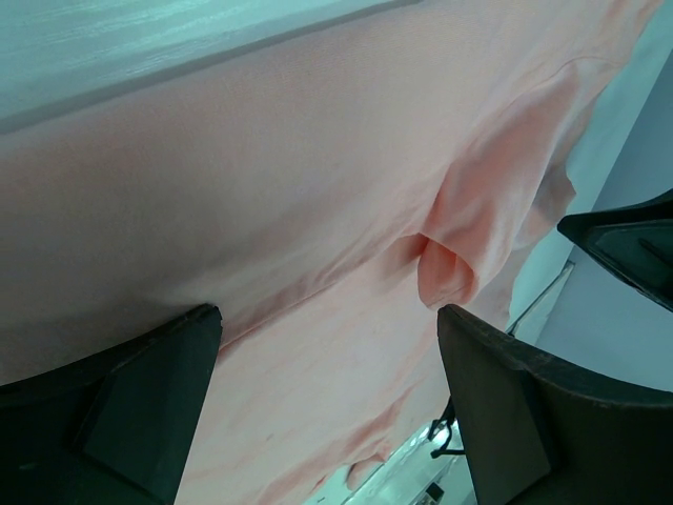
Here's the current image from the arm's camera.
Is the pink cloth at (264, 179) located more distant from the camera compared to pixel (51, 40)?
Yes.
Is pixel (428, 56) or pixel (364, 231) the nearer one?
Pixel (428, 56).
Compare the depth of pixel (547, 281) and pixel (413, 23); which is closer to the camera?
Pixel (413, 23).
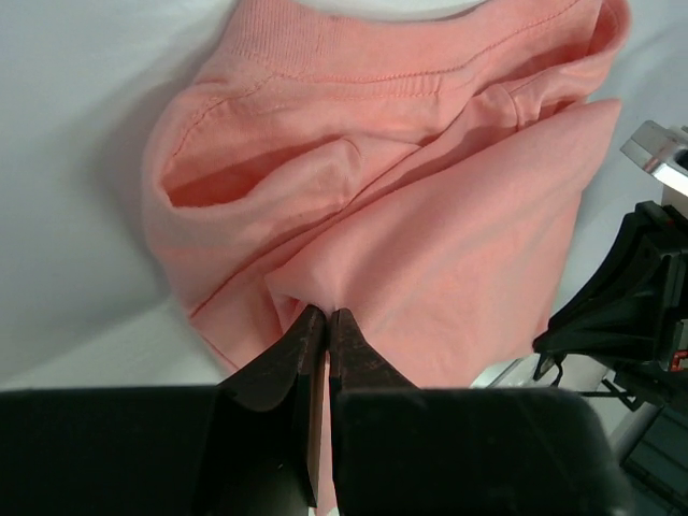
Is pixel (203, 266) located more distant from the camera compared to pixel (380, 283)?
No.
Is pixel (183, 40) or pixel (412, 133) the nearer one?
Pixel (183, 40).
Compare the depth of pixel (277, 96) and pixel (410, 332); which is closer to the camera?
Pixel (277, 96).
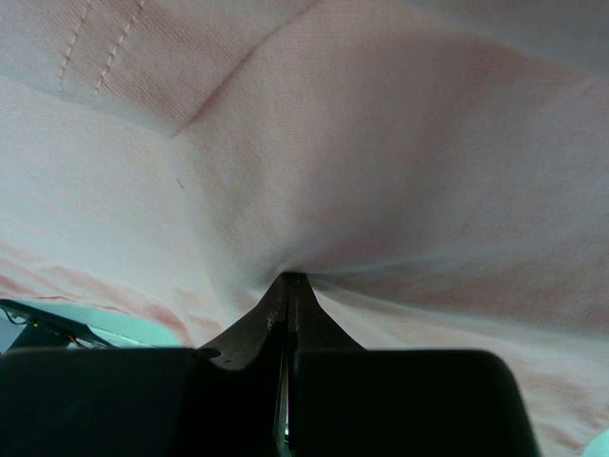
Is pixel (463, 341) located more distant from the camera compared to pixel (519, 218)?
Yes.
Is pixel (247, 167) or the cloth at (381, 143) the nearer one?
The cloth at (381, 143).
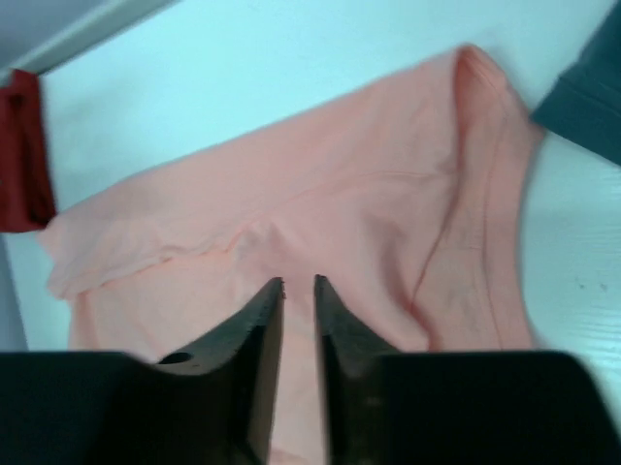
Is the dark red shirt at (19, 155) located more distant from the camera compared to pixel (308, 349)?
Yes.
Is pixel (181, 187) or pixel (225, 353) the nearer one?
Pixel (225, 353).
